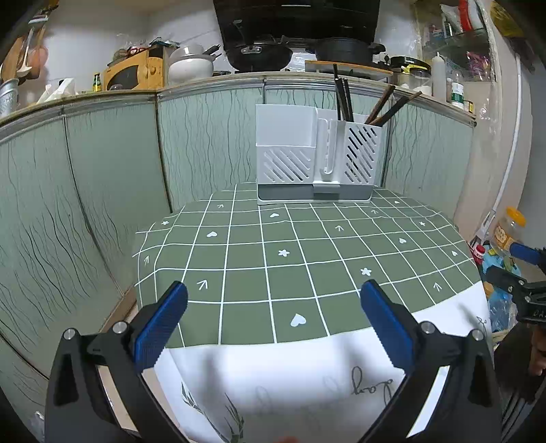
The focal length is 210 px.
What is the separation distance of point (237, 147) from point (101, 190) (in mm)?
508

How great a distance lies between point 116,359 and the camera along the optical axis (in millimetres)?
46

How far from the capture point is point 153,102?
653 millimetres

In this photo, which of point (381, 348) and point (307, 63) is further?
point (307, 63)

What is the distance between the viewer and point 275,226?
12.90 inches

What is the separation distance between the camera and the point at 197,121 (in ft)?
2.28

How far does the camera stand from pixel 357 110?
0.61m

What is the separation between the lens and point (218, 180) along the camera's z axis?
0.81 m

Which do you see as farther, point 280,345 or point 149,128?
point 149,128

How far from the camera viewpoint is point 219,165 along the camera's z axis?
782 mm

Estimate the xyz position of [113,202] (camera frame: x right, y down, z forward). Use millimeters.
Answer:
(-533, -78, 552)

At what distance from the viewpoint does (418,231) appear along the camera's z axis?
1.037ft

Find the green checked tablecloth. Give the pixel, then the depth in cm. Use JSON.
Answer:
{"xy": [300, 252], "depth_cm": 27.2}

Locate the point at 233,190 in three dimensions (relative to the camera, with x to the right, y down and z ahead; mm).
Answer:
(-88, -79, 464)

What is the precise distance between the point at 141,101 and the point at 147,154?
8.78 inches

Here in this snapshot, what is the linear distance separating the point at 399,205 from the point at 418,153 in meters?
0.40

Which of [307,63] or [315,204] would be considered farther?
[307,63]

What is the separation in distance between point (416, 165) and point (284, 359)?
2.662 feet
